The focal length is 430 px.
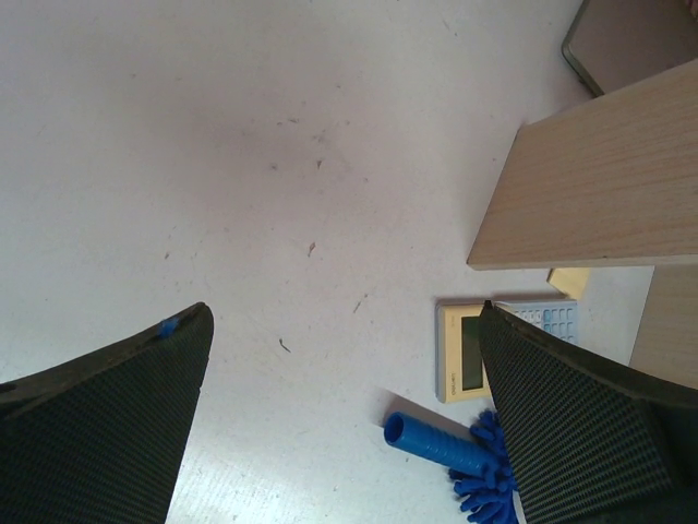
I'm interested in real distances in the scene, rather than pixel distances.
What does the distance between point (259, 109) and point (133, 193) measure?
0.332ft

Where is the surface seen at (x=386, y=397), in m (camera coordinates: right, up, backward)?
(0.029, -0.105, -0.331)

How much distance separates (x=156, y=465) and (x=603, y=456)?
0.332 feet

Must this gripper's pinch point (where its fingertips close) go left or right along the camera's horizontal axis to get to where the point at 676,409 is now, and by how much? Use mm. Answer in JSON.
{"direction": "right", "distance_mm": 49}

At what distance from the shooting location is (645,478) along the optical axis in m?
0.068

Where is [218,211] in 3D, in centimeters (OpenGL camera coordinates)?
(-8.6, 3.3, -28.2)

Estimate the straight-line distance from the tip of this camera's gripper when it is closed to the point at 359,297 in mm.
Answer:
176

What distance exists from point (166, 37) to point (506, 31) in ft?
1.012

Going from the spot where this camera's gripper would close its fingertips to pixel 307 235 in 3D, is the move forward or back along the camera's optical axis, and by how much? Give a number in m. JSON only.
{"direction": "forward", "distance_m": 0.159}

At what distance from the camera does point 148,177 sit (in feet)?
0.868

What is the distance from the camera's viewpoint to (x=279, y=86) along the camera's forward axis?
0.304 meters

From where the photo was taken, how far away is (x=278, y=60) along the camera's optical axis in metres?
0.305

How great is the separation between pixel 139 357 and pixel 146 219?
0.188 m

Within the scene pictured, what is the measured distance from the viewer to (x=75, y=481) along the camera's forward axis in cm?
7.6

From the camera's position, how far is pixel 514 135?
403 millimetres

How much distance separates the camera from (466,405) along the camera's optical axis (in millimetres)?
365

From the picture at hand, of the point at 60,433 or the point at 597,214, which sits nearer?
the point at 60,433

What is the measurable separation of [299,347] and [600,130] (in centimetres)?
27.4

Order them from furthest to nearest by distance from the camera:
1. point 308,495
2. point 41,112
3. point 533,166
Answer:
point 533,166 → point 308,495 → point 41,112

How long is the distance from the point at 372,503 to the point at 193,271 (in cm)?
21.8

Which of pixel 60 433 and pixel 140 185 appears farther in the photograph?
pixel 140 185

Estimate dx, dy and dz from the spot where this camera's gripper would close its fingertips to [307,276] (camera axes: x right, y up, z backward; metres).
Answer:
(-0.028, 0.007, -0.158)

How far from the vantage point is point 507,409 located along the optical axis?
12.4 cm

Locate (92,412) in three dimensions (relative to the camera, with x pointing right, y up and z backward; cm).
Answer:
(-4.9, -2.9, -8.0)

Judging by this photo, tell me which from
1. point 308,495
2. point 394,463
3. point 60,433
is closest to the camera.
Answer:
point 60,433

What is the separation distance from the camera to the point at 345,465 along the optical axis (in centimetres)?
31.4

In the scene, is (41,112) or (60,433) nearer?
(60,433)
